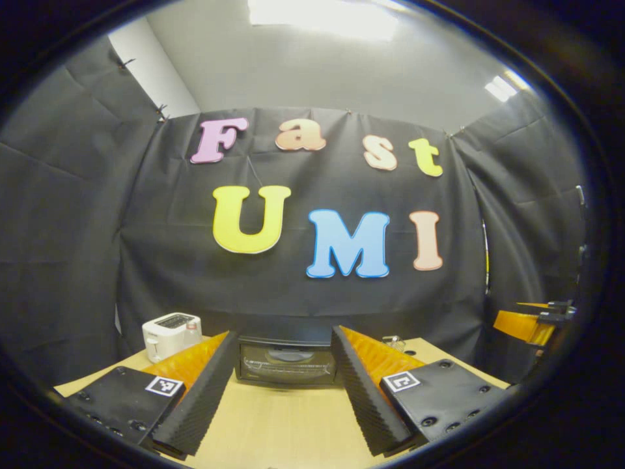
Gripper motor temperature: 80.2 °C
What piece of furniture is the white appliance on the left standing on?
Table

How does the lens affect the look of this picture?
The wide fisheye lens bends straight lines and leaves the corners dark.

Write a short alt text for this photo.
A fisheye view of a two-fingered gripper over a wooden table, facing a black curtain with colourful letters spelling "Fast UMI".

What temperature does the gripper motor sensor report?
80.2 °C

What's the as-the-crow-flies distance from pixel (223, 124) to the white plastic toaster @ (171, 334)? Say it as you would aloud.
One hundred nineteen centimetres

